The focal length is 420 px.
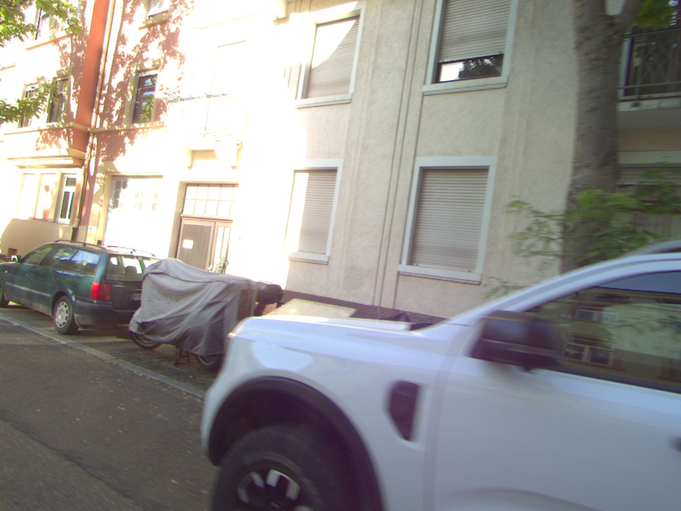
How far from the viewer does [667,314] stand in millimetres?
1445

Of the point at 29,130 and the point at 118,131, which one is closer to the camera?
the point at 118,131

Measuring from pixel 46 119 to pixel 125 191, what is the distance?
4603 millimetres

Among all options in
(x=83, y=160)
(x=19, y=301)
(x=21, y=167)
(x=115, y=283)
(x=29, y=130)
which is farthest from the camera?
(x=21, y=167)

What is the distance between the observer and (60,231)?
47.7ft

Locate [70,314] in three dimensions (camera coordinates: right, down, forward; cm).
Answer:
(-434, 91, 677)

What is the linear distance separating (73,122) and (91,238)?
12.2 ft

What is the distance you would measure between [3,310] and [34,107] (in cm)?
655

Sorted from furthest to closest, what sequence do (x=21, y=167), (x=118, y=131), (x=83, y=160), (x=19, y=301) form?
(x=21, y=167), (x=83, y=160), (x=118, y=131), (x=19, y=301)

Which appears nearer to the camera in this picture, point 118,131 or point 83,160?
point 118,131

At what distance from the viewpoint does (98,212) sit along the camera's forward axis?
45.0 ft

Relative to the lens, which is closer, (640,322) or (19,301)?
(640,322)

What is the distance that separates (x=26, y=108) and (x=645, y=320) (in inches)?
597

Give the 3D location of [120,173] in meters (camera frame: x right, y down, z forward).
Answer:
(-6.98, -2.48, 13.41)

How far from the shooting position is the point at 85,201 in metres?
14.0

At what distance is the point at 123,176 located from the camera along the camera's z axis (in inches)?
530

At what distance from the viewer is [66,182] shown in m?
15.2

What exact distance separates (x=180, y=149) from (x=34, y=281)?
5009 mm

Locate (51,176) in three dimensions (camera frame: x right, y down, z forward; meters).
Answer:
(-10.67, -2.79, 15.67)

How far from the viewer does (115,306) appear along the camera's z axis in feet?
22.2

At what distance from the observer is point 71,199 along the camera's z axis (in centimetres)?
1488

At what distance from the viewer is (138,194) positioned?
1479 centimetres

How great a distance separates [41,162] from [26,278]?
32.0ft
